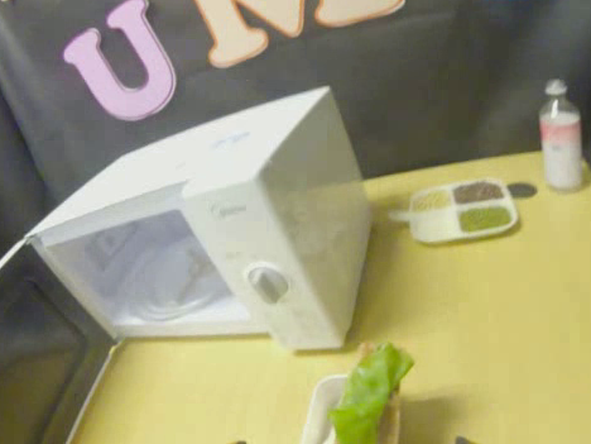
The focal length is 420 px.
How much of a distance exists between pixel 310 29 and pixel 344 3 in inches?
3.19

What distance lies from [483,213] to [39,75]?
1.104m

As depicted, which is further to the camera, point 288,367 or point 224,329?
point 224,329

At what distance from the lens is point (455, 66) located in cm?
61.4

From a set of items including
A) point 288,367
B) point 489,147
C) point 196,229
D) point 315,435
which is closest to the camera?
point 315,435

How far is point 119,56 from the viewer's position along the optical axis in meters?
0.759

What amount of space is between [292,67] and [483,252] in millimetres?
490

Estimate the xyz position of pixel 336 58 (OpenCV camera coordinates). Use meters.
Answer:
(0.063, -0.331, 0.664)

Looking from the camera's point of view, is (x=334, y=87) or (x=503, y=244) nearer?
(x=503, y=244)

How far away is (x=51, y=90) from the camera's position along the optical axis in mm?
879

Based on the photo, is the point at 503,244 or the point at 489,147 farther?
the point at 489,147

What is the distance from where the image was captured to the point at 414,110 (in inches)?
26.99

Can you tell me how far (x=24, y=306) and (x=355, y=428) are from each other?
1.614ft

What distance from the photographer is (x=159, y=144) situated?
0.631 metres

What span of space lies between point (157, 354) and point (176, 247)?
0.781 ft

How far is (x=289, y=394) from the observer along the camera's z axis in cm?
39.5

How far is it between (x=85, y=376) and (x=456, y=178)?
717 mm

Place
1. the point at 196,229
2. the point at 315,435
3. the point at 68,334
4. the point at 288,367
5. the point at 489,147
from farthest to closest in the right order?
the point at 489,147
the point at 68,334
the point at 288,367
the point at 196,229
the point at 315,435

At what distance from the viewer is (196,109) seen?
79.8 centimetres

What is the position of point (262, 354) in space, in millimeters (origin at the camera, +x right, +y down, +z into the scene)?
(-44, 182, 468)

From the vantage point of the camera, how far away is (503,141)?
2.182ft

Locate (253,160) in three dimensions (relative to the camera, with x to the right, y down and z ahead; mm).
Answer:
(-36, -59, 335)

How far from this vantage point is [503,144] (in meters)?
0.669
